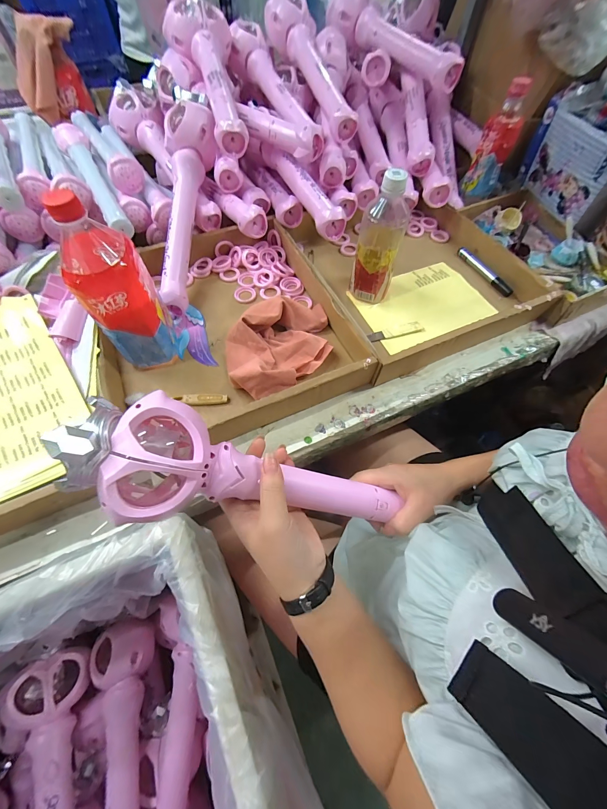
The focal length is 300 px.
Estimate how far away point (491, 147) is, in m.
0.537
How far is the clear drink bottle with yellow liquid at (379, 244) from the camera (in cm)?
46.0
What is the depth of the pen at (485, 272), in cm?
56.6
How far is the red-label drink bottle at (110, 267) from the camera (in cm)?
37.6
